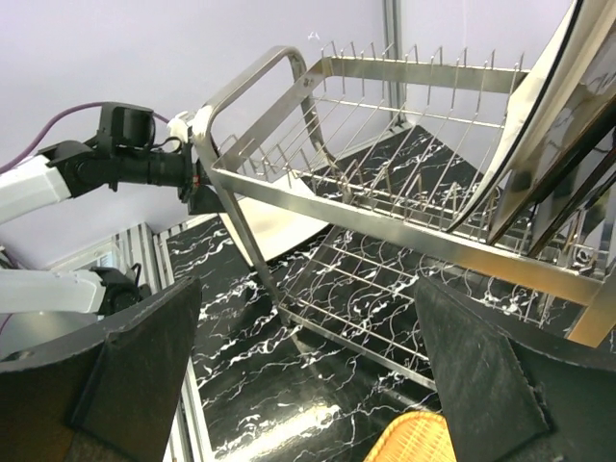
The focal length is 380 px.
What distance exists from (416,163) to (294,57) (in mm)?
495

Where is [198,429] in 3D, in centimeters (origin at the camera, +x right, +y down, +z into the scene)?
(-17.9, 30.8, 59.1)

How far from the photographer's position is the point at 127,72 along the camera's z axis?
0.721 metres

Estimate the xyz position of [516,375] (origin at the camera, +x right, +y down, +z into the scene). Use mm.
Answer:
(42, 29, 76)

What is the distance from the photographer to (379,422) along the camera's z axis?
1.790ft

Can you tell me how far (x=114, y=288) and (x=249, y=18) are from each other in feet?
1.880

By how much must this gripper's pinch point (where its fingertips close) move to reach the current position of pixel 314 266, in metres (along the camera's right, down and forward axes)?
(0.007, 0.043, 0.606)

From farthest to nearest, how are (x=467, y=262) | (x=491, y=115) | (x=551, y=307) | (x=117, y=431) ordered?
(x=491, y=115), (x=551, y=307), (x=467, y=262), (x=117, y=431)

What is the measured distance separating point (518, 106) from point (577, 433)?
38.6cm

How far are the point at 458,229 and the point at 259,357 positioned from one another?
453 mm

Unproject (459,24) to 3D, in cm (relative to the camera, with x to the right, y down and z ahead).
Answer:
(26.9, -38.3, 67.9)

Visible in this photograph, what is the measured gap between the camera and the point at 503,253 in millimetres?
267

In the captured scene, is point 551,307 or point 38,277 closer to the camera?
point 38,277

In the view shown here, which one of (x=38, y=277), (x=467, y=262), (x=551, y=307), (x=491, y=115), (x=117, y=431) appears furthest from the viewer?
(x=491, y=115)

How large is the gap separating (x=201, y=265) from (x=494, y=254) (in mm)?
666

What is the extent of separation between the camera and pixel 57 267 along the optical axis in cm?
90.9

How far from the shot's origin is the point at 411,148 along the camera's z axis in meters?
0.927

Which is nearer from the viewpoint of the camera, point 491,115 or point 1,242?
point 491,115

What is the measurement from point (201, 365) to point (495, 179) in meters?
0.586

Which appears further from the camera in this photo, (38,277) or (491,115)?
(491,115)

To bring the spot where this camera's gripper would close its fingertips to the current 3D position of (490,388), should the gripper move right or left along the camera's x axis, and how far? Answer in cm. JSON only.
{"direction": "right", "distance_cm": 4.4}

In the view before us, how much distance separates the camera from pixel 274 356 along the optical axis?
64.6cm

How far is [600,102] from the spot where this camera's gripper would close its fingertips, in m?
0.182

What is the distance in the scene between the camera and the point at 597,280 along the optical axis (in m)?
0.241

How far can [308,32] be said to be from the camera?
2.640 ft

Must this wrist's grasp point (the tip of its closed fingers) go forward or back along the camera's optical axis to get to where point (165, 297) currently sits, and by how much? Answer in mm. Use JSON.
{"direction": "back", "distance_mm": 33}

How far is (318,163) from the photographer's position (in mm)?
975
